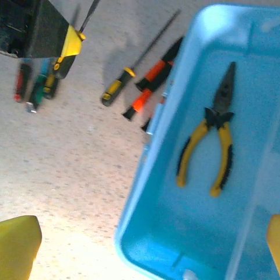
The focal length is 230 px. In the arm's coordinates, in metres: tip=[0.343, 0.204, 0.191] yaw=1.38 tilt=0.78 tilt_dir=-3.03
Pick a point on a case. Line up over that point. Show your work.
Case: pixel (150, 175)
Spot straight below the gripper: (196, 214)
Error right in the picture ≈ -0.039 m
Error up in the picture ≈ 0.038 m
Picture right, in the arm's axes = (cos(yaw), sin(yaw)) = (cos(1.38), sin(1.38)) = (0.190, 0.982)
Picture up, in the arm's axes = (-sin(yaw), cos(yaw)) = (-0.982, 0.190)
Move = error right · picture right + error up · picture up = -0.039 · (0.190, 0.982) + 0.038 · (-0.982, 0.190) = (-0.045, -0.031) m
New position = tip + move = (0.343, 0.204) + (-0.045, -0.031) = (0.298, 0.173) m
Length of the move = √((-0.045)² + (-0.031)²) = 0.055 m
Lined up to begin with (within 0.02 m)? 0.055 ≥ 0.02, so no
